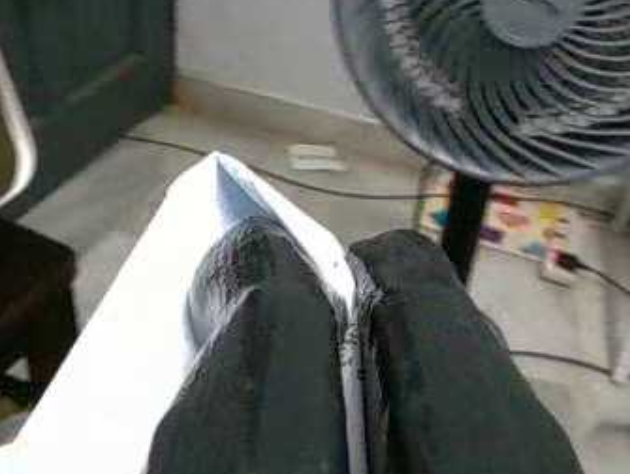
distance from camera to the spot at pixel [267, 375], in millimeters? Maybe 65 mm.
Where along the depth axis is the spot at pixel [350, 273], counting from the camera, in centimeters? About 9.3 cm from the camera.
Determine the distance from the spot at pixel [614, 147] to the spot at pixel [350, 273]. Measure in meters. ~0.458 m
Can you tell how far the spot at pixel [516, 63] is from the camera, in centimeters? Close to 50.2 cm.
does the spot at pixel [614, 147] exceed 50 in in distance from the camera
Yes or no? No.
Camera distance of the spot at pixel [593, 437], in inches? Depth: 40.8 in.
